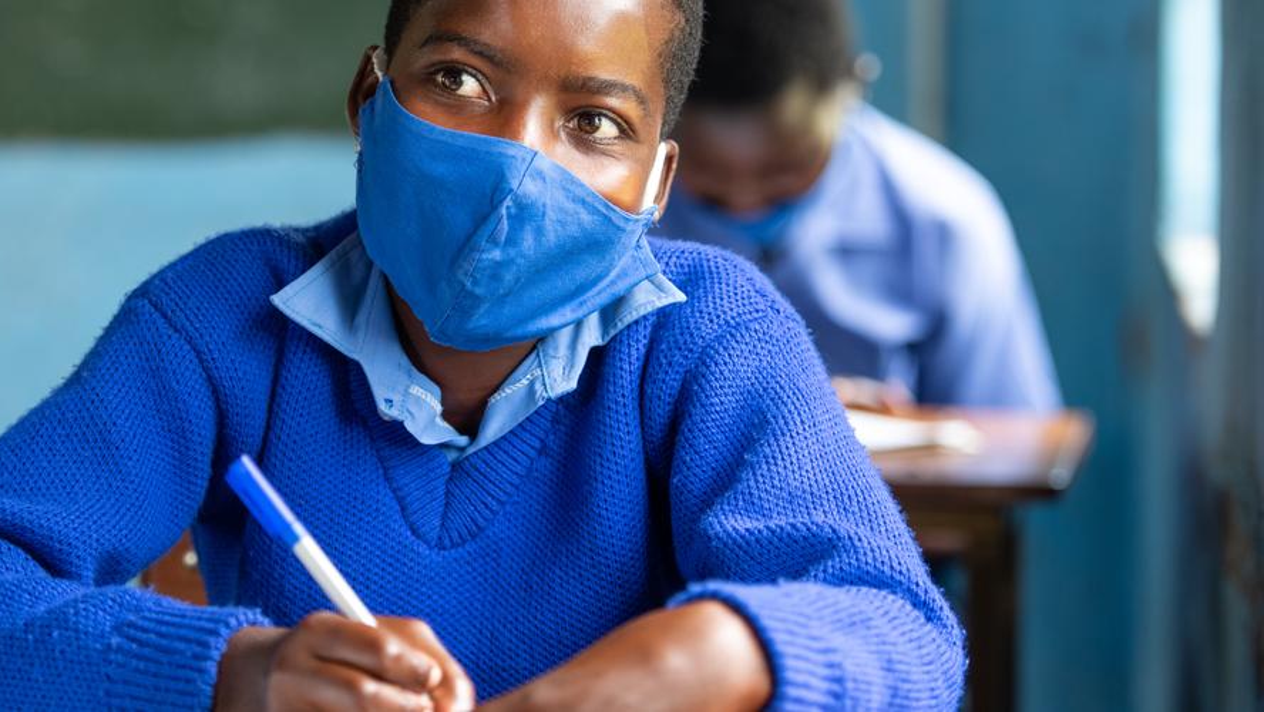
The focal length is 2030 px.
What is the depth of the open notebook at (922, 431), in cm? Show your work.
Edges: (853, 430), (981, 444)
Real span ≈ 17.9 cm
Span in the image = √((981 - 853)² + (444 - 430)²) = 129 px
Depth = focal length · real span / span in the image = 2030 · 17.9 / 129 = 281.7 cm
